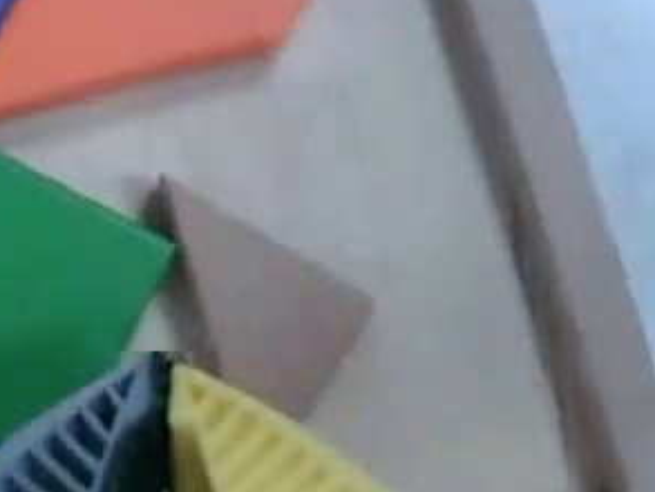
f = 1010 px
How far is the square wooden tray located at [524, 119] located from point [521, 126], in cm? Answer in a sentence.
The estimated distance from point [521, 126] to the square wooden tray located at [524, 119] is 0.1 cm.
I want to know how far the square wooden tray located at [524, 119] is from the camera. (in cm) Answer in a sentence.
Measured from the camera, the square wooden tray located at [524, 119] is 15.5 cm away.
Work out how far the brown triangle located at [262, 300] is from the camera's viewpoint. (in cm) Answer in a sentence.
The picture puts the brown triangle located at [262, 300] at a depth of 15.1 cm.
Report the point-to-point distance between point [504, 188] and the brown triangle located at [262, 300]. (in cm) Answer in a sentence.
distance from point [504, 188] to the brown triangle located at [262, 300] is roughly 4.1 cm
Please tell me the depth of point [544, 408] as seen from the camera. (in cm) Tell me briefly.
Point [544, 408] has a depth from the camera of 15.8 cm.
